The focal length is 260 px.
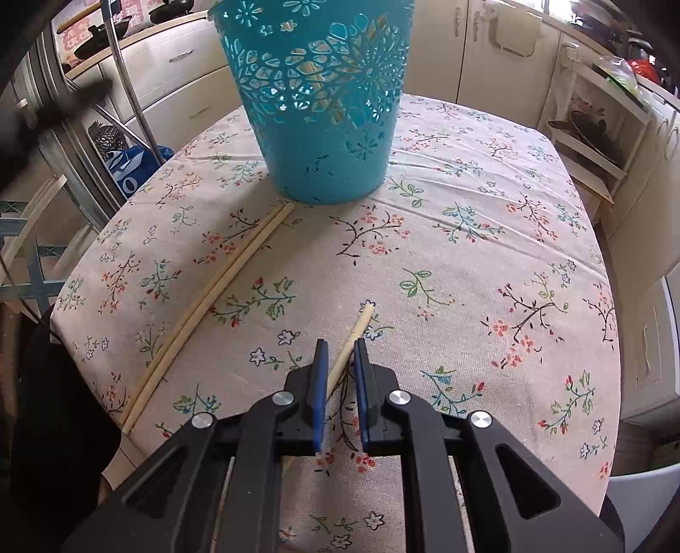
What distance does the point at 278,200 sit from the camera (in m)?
0.200

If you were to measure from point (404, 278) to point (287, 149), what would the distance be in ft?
0.367

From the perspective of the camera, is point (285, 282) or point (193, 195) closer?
point (285, 282)

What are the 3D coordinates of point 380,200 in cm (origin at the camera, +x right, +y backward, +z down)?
(2.9, -19.5, -6.5)

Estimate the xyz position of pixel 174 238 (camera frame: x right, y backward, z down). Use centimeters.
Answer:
(-14.0, -18.4, -3.9)

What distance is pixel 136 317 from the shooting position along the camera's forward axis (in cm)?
14.4

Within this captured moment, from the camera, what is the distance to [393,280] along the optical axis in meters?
0.154

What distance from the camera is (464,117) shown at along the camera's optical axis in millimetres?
285

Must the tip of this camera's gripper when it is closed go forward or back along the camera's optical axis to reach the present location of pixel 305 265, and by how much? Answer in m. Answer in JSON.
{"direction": "forward", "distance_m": 0.034}

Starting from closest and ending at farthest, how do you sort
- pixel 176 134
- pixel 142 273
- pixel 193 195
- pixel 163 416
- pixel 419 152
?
pixel 163 416, pixel 142 273, pixel 193 195, pixel 419 152, pixel 176 134

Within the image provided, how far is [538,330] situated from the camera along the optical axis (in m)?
0.127

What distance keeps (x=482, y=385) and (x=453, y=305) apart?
4.9cm

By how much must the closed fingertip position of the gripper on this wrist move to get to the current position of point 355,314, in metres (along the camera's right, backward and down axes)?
(0.006, -0.014, -0.020)

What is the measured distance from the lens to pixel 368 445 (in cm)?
6.5

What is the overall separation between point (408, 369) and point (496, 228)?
132 millimetres

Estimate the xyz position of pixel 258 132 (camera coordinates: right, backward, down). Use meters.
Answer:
(-0.057, -0.152, -0.105)

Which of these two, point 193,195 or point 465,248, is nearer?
point 465,248

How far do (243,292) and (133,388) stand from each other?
101 millimetres

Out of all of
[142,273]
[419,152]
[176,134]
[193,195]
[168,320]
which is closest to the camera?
[168,320]

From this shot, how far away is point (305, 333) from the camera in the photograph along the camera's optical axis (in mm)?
138

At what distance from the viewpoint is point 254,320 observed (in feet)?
0.470

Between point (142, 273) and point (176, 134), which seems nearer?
point (142, 273)

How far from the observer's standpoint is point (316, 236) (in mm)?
176

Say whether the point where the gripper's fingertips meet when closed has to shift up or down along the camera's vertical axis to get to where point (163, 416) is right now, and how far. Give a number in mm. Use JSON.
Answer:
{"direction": "down", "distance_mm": 38}

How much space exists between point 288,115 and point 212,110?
53.75 inches

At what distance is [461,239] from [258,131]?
0.161 m

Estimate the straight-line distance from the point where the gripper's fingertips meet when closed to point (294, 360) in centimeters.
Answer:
2.6
